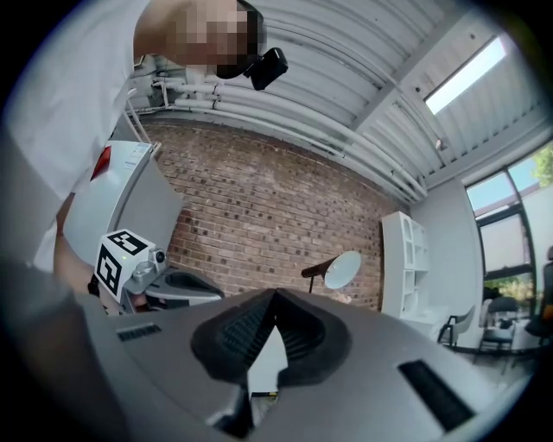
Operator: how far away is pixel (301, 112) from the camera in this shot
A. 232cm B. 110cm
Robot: B
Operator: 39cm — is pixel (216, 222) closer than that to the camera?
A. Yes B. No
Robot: B
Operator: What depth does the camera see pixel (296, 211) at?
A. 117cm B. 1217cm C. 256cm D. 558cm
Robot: A
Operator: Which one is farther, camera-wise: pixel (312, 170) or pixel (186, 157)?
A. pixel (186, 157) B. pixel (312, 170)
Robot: B
